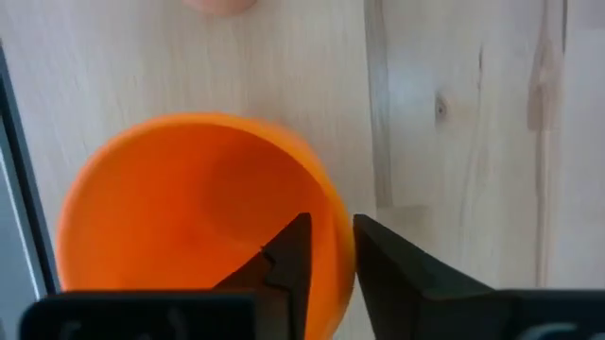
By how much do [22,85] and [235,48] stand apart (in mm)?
120

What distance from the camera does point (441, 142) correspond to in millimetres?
216

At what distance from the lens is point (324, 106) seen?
6.66 inches

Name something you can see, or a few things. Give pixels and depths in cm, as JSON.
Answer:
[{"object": "orange mug", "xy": [193, 212], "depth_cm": 13.9}]

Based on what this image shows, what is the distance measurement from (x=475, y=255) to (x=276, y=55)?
0.664 ft

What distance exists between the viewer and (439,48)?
20.5cm

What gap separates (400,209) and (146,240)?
6.65 inches

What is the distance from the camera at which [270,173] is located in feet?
0.50

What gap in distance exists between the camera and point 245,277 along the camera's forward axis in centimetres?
6.2

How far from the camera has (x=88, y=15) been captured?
16.0cm

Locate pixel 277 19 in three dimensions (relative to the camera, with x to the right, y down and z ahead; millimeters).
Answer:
(-15, -81, 161)

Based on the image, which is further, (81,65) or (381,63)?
(381,63)

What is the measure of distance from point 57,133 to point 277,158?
12.9 centimetres

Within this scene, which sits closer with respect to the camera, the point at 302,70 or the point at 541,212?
the point at 302,70

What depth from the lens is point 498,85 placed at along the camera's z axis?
0.21 metres

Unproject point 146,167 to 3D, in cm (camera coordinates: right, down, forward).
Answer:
(-5.7, -0.2, 10.9)

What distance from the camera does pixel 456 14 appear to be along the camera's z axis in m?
0.20
